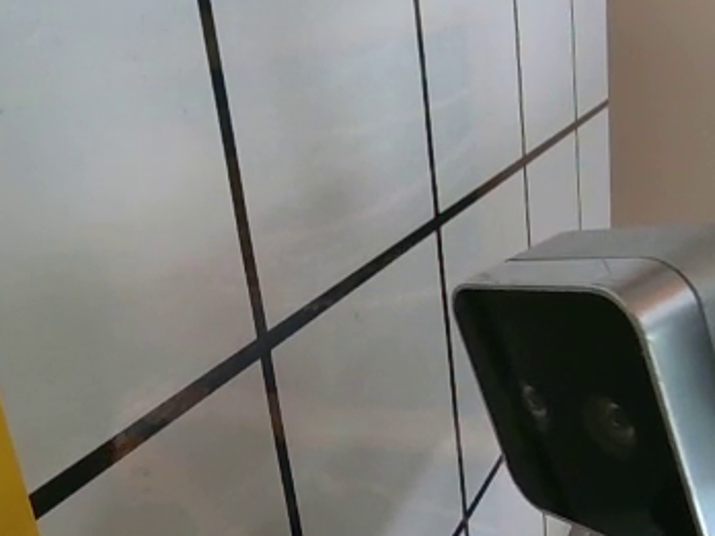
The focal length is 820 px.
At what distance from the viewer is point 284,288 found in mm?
165

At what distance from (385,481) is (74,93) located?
13.4cm

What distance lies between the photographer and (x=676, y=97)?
54.3 centimetres

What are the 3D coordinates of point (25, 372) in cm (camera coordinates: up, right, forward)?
(-1.4, -4.4, 10.3)

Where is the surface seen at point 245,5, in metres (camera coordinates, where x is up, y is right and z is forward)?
(0.048, -0.021, 0.153)

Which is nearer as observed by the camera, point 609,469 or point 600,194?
point 609,469

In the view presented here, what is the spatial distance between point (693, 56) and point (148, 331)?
49.0 cm

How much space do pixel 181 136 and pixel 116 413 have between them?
47 mm

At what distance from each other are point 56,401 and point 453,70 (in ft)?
0.596

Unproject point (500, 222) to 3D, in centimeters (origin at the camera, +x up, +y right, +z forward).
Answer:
(1.5, 5.0, 30.2)

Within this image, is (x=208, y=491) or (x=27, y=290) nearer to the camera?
(x=27, y=290)

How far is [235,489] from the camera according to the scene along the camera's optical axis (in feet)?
0.482

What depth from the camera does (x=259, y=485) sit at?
0.507 feet

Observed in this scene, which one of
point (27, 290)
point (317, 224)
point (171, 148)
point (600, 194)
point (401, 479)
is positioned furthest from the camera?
point (600, 194)

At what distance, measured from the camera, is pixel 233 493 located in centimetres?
14.6

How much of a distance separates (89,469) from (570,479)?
0.235ft

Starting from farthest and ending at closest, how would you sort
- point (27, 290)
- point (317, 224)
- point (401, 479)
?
point (401, 479) > point (317, 224) > point (27, 290)

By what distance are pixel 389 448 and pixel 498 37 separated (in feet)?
0.521

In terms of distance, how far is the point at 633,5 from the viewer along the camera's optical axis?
535 millimetres

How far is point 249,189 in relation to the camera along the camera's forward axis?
0.153 metres

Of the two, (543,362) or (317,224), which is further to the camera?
(317,224)

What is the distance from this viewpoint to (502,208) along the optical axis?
305 mm

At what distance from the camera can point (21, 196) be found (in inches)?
4.07
